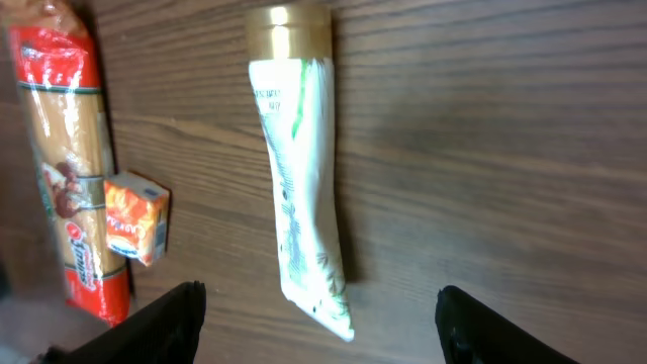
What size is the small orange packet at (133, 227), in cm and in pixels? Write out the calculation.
Physical span ~ 7.4 cm
Edge pixels: (131, 257), (138, 176)
Apparent span = sqrt((138 - 131)**2 + (257 - 176)**2) = 81 px
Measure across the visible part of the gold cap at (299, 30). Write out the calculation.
Physical span ~ 4.5 cm
Edge pixels: (247, 32), (330, 30)
Apparent span = sqrt((330 - 247)**2 + (32 - 30)**2) = 83 px
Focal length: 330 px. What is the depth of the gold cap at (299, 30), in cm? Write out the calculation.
Distance = focal length * physical span / apparent span = 330 * 4.5 / 83 = 17.9 cm
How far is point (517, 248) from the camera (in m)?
0.201
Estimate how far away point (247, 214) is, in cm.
26.9
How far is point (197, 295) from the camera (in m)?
0.093
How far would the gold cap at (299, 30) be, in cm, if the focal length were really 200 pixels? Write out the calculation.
Distance = focal length * physical span / apparent span = 200 * 4.5 / 83 = 10.8 cm
